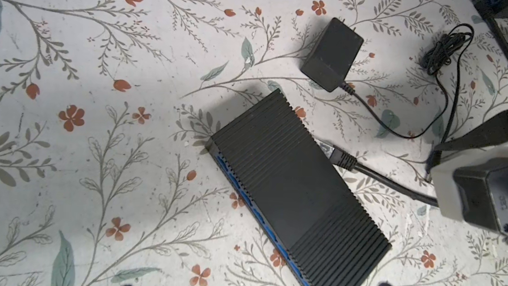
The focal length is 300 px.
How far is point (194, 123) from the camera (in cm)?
23.4
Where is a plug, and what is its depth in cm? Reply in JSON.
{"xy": [330, 59], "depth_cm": 25.5}
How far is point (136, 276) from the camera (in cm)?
19.6
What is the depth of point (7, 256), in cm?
18.1
